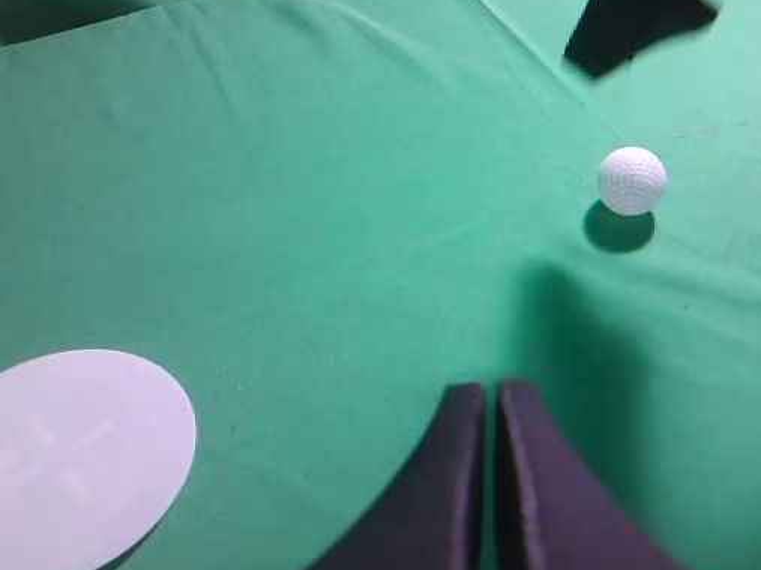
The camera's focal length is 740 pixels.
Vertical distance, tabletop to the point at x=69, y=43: 0.0 inches
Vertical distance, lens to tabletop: 12.4 inches
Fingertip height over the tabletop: 8.1 inches
